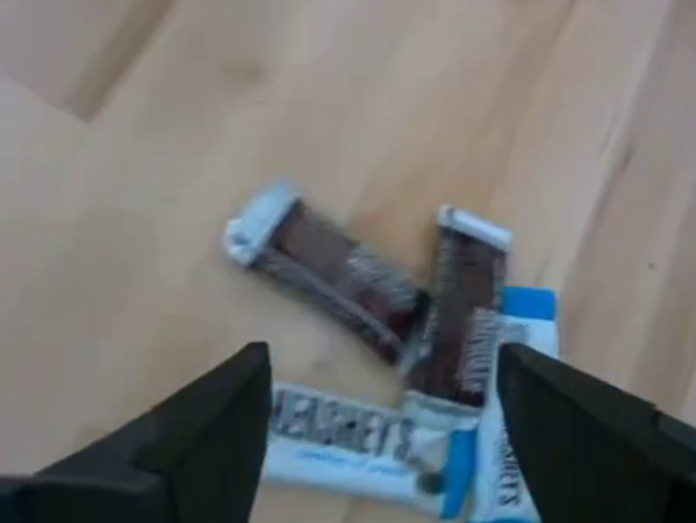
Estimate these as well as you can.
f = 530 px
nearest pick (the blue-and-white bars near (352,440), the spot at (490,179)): blue-and-white bars near (352,440)
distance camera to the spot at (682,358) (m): 0.225
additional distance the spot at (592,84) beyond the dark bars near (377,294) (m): 0.055
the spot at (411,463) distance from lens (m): 0.173
